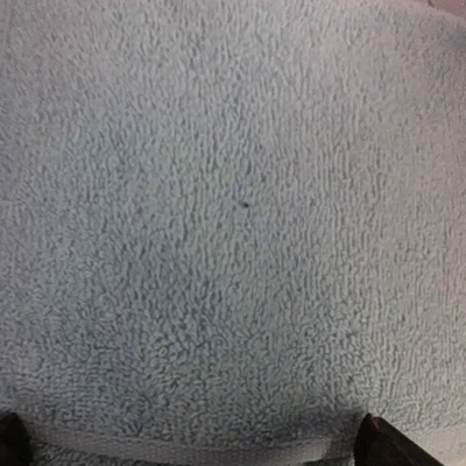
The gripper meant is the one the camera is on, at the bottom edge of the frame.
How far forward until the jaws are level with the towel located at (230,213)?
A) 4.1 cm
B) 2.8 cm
A

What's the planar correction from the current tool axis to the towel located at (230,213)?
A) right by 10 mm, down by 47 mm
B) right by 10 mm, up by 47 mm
B

